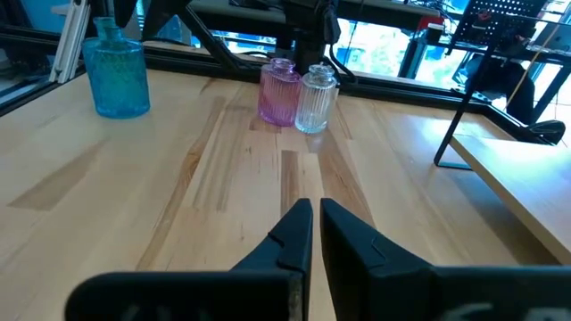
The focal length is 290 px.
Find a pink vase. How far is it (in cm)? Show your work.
Location: (280, 84)
Endpoints: (276, 124), (282, 58)
Span in the image = sqrt((282 - 276)^2 + (124 - 58)^2) = 66 px
Real span ≈ 8.9 cm
Distance = focal length * real span / span in the image = 290 * 8.9 / 66 = 39.1 cm
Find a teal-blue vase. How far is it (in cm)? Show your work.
Location: (113, 57)
Endpoints: (106, 17), (124, 117)
Span in the image = sqrt((124 - 106)^2 + (117 - 17)^2) = 102 px
Real span ≈ 11.2 cm
Distance = focal length * real span / span in the image = 290 * 11.2 / 102 = 31.8 cm
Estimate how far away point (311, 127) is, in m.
0.400
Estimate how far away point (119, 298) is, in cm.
3.5
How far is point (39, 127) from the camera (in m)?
0.316
